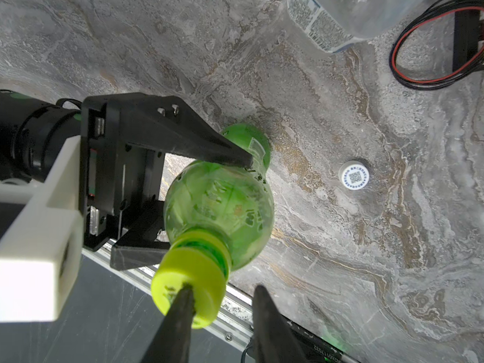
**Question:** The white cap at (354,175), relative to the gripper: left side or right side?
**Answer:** Pretty sure it's right.

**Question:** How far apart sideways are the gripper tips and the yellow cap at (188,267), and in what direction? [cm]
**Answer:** Estimate: 1.5 cm left.

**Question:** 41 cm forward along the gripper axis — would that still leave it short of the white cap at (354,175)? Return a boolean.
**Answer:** false

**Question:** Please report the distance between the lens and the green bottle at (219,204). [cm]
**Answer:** Roughly 13.1 cm.

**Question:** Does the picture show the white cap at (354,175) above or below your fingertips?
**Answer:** The white cap at (354,175) appears above the fingertips in the picture.

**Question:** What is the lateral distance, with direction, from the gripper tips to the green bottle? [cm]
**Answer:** 0.4 cm left, roughly.

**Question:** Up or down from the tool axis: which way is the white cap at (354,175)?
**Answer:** Move down.

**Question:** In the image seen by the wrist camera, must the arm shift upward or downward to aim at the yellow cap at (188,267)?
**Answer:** Up, in the image.

